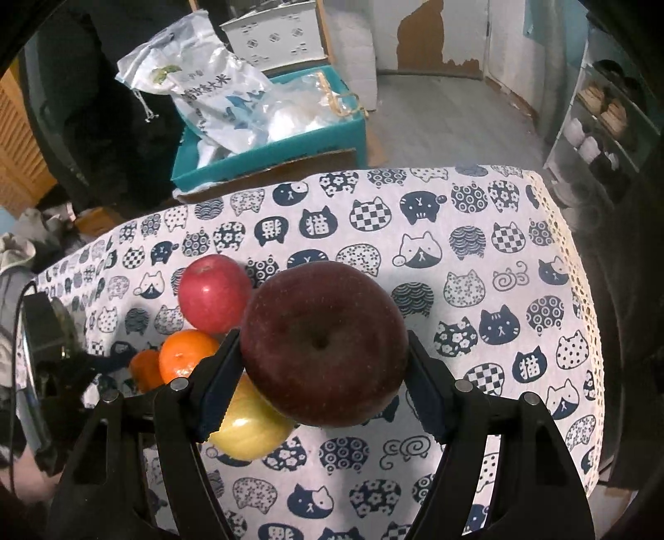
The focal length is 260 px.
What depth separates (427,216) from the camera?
23.2 centimetres

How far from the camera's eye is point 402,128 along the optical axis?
86.9 cm

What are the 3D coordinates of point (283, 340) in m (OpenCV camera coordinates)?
(-0.013, 0.024, 0.084)

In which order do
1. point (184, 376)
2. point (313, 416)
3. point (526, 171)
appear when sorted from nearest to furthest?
1. point (313, 416)
2. point (184, 376)
3. point (526, 171)

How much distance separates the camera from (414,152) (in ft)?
2.612

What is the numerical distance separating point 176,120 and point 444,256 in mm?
576

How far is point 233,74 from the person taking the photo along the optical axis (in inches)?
15.65

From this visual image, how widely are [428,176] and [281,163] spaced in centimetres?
24.8

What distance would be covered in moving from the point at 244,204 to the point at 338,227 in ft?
0.362

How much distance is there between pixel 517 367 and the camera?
6.41 inches

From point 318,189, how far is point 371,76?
86.9 centimetres

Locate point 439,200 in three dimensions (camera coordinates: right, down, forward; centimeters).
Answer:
(11.7, -6.8, 22.8)

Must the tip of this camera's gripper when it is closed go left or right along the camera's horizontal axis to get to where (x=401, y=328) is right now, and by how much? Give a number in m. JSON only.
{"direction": "right", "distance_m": 0.029}

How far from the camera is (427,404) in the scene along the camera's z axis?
72mm

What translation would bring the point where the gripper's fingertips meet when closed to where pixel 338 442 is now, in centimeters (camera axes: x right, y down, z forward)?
(1.3, 10.6, 4.7)

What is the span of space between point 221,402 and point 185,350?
12.8 centimetres

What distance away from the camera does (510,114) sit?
85.2cm

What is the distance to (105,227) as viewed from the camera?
0.727 m

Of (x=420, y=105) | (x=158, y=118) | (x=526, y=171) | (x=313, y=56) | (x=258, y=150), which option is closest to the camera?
(x=526, y=171)

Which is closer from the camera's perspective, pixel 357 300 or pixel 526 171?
pixel 357 300

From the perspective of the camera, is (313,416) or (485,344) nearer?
(313,416)

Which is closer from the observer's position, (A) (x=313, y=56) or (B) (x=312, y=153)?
(B) (x=312, y=153)

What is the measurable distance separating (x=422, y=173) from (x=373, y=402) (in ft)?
0.780

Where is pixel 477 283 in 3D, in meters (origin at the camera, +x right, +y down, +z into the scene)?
(0.146, 0.013, 0.208)

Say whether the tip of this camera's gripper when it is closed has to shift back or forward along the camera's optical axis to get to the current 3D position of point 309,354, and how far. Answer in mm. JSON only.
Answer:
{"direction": "back", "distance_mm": 48}

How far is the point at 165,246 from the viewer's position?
0.284 m

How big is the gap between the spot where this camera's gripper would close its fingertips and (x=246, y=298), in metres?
0.102
